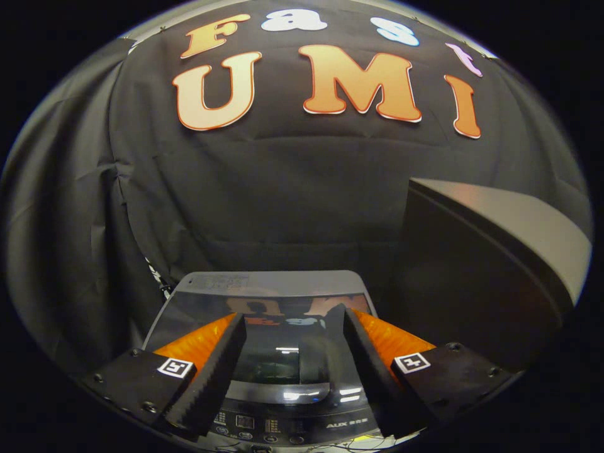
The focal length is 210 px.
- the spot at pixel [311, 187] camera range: 62 cm
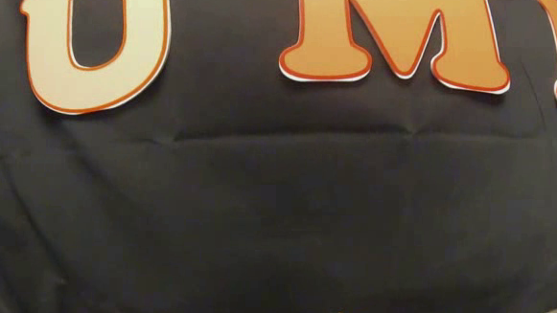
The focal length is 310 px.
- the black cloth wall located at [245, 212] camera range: 45 cm
